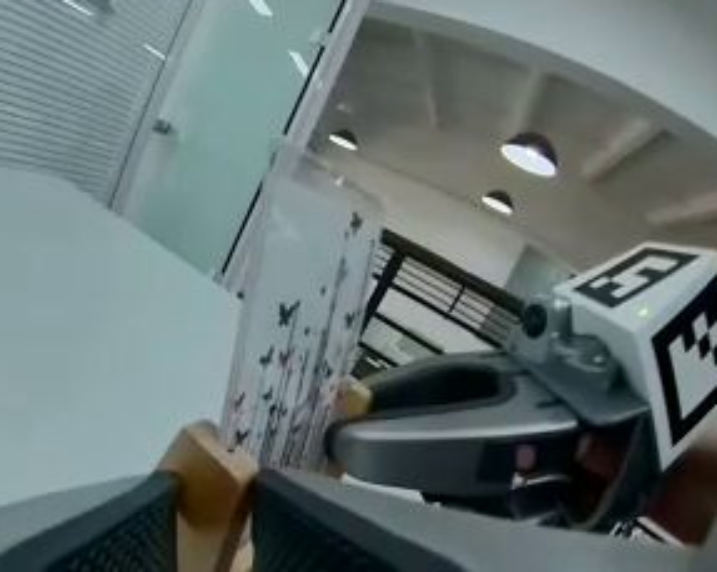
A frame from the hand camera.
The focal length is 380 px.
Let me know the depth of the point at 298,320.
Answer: Approximately 4.8 inches
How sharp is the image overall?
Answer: It is rather soft and slightly blurry, with little fine detail.
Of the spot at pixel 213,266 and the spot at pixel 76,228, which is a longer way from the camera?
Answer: The spot at pixel 213,266
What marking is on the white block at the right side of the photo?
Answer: It has black and white square marker patterns on its faces.
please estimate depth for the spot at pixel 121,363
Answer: Approximately 11.2 inches
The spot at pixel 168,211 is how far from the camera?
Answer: Approximately 80.1 inches
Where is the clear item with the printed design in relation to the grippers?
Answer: between the gripper jaws
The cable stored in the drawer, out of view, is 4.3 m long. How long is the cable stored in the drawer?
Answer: 4.3 m
